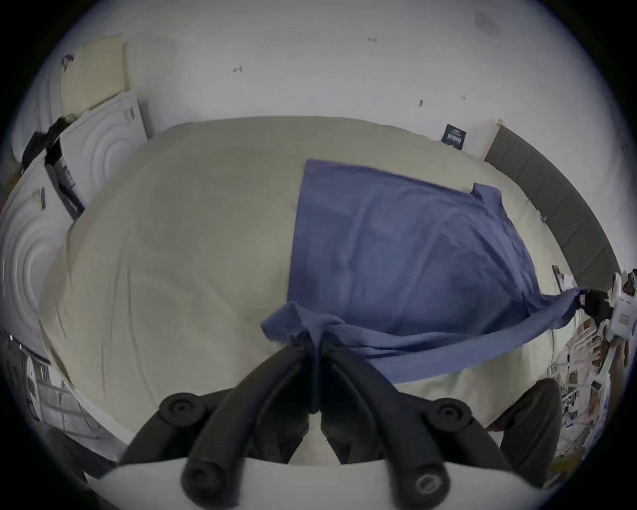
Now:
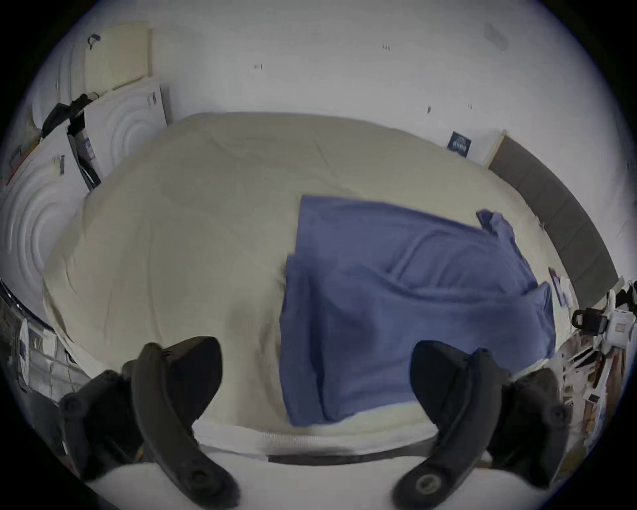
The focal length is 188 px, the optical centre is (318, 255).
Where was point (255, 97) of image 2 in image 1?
[236, 102]
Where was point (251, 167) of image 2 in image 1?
[227, 192]
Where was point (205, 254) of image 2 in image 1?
[183, 309]
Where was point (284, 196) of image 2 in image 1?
[261, 229]
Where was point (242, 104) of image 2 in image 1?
[223, 111]
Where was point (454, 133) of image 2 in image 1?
[448, 126]
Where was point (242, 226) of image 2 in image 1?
[217, 273]
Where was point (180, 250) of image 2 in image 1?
[158, 303]
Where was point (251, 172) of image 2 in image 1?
[226, 199]
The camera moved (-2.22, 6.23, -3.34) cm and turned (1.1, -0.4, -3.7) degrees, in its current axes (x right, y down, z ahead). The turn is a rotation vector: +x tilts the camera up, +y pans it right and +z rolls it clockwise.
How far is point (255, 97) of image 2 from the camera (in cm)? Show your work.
Same point in image 1: (236, 102)
Lens distortion: too large to triangulate
Estimated depth ≈ 75.7 cm
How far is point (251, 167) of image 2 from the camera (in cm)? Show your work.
Same point in image 1: (227, 192)
Lens distortion: too large to triangulate
Estimated depth ≈ 35.6 cm
